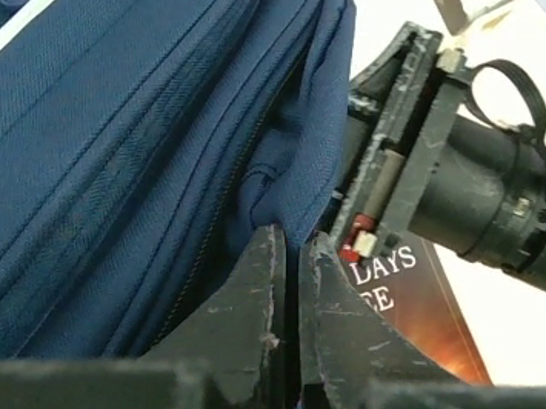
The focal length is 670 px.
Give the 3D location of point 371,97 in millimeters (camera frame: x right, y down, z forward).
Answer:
(39, -43, 261)

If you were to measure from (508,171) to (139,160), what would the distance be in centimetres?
16.9

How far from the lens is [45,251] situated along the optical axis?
0.432ft

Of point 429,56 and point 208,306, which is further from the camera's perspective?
point 429,56

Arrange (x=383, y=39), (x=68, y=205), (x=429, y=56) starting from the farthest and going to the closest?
1. (x=383, y=39)
2. (x=429, y=56)
3. (x=68, y=205)

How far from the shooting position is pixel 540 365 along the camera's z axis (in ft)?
1.45

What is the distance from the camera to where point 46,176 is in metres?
0.13

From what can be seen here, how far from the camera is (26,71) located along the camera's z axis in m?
0.14

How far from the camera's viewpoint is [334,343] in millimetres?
86

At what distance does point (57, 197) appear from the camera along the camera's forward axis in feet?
0.43

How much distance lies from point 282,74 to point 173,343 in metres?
0.10

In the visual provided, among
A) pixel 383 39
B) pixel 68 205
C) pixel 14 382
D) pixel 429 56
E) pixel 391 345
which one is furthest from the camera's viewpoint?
pixel 383 39

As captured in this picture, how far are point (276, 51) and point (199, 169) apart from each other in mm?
38

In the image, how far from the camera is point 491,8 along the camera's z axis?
0.28 m

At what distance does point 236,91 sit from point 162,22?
24 mm

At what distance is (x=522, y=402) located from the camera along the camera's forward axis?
34mm

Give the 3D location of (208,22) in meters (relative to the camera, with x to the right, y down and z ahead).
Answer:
(-0.015, -0.043, 0.156)

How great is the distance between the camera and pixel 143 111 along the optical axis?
144 millimetres

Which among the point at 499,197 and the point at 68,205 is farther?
the point at 499,197

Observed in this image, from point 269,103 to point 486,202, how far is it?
0.13m

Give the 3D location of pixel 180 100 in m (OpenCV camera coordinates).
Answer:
(-0.021, -0.024, 0.152)

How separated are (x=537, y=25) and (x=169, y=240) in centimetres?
53.9

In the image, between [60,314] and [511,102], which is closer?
[60,314]
